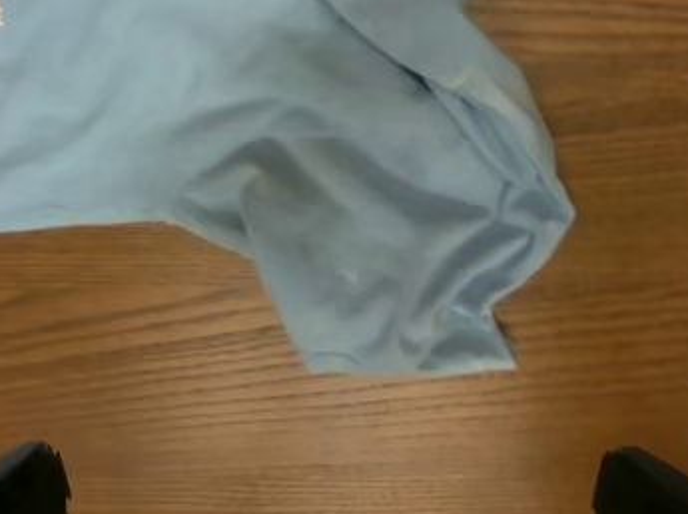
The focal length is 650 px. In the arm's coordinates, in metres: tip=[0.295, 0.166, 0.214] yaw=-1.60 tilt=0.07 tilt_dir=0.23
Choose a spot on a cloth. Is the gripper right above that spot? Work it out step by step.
Cloth: at (4, 58)
Going straight down, the gripper lands at: (341, 151)
Error right in the image ≈ -0.155 m
Error up in the image ≈ 0.041 m
Image right, in the arm's axes = (cos(yaw), sin(yaw)) = (cos(-1.60), sin(-1.60)) = (-0.029, -1.000)
Image up, in the arm's axes = (-sin(yaw), cos(yaw)) = (1.000, -0.029)
Move = error right · image right + error up · image up = -0.155 · (-0.029, -1.000) + 0.041 · (1.000, -0.029) = (0.045, 0.154) m
Goal = tip + move = (0.295, 0.166) + (0.045, 0.154) = (0.340, 0.320) m
Distance to move = √(0.045² + 0.154²) = 0.160 m
Lined up (within 0.02 m)? 0.160 ≥ 0.02, so no
